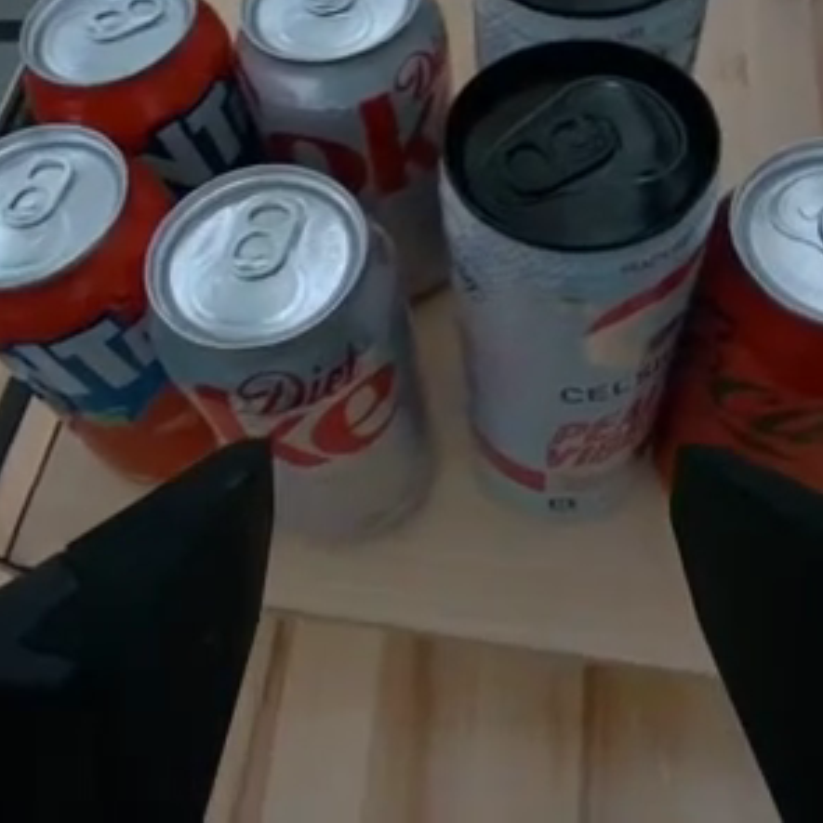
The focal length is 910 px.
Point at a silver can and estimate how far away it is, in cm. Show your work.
Location: (272, 280)
Opposite edges: (180, 386), (409, 324)
Span in the image = sqrt((409 - 180)**2 + (386 - 324)**2) = 237 px
Real span ~ 5.7 cm
Depth = focal length * real span / span in the image = 910 * 5.7 / 237 = 21.9 cm
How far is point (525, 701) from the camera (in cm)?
40.0
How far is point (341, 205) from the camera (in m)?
0.216
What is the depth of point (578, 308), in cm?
17.9
